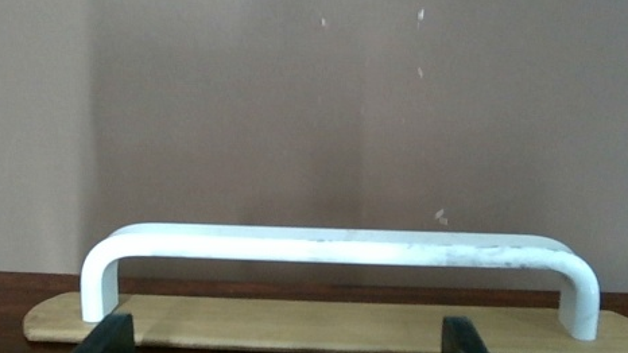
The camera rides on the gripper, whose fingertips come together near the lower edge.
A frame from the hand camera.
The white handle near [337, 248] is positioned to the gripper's right.
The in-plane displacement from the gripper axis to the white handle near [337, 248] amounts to 0.017 metres right and 0.021 metres up.
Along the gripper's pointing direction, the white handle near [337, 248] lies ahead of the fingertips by 0.036 metres.
